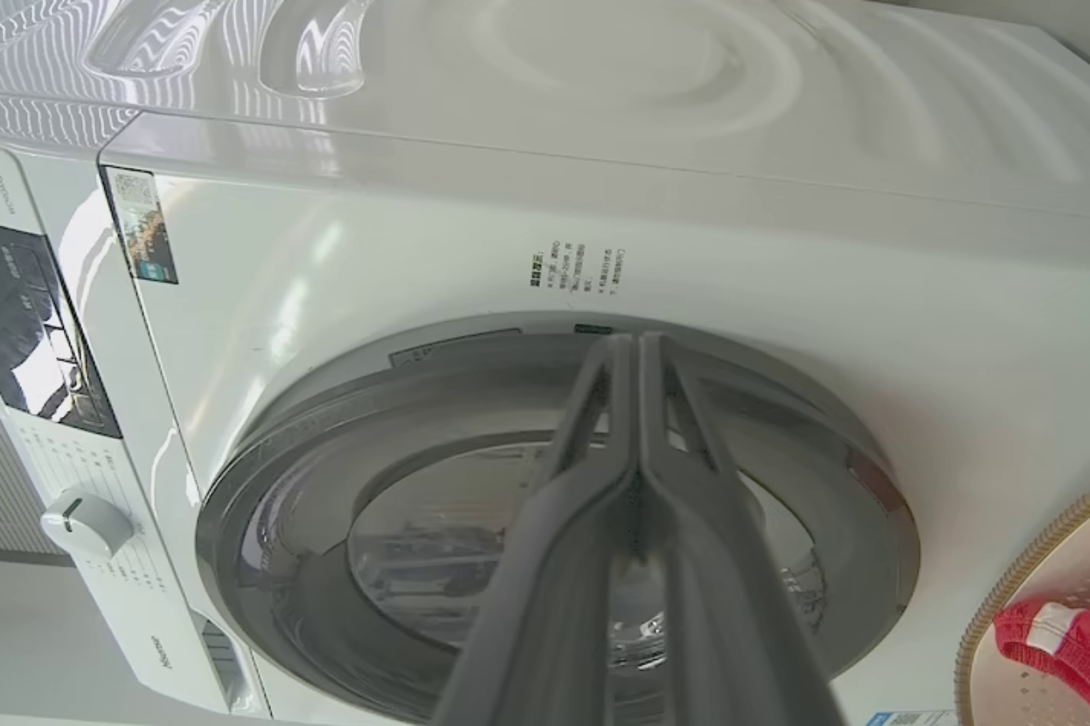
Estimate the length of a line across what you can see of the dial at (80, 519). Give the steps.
Physical size ~ 5.5 cm
Edges: (55, 499), (118, 550)
Size in the image = sqrt((118 - 55)**2 + (550 - 499)**2) = 81 px
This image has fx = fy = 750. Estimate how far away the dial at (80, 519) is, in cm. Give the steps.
Distance = focal length * physical size / size in the image = 750 * 5.5 / 81 = 50.9 cm
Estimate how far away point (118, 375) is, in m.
0.452
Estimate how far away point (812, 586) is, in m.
0.522
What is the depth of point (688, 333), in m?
0.417
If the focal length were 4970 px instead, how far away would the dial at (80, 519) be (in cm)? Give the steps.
Distance = focal length * physical size / size in the image = 4970 * 5.5 / 81 = 337.5 cm
